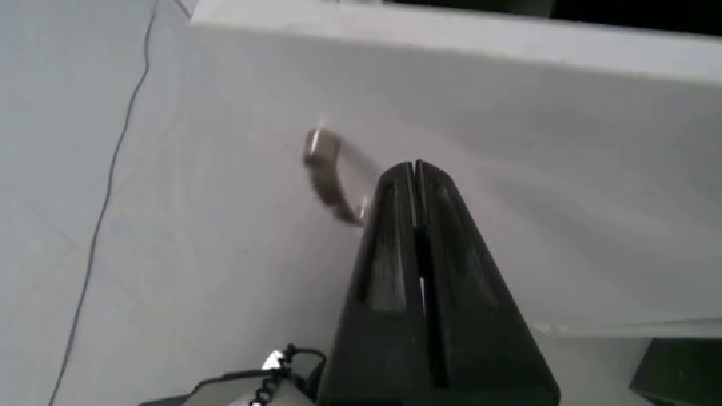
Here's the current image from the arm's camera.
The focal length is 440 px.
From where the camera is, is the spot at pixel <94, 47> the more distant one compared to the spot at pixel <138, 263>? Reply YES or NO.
YES
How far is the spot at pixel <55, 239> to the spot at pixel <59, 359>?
12.2 inches
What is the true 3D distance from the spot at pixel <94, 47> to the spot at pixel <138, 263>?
27.7 inches
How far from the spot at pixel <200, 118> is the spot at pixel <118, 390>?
27.3 inches
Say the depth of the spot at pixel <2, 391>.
43.8 inches
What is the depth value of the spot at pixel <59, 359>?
43.4 inches
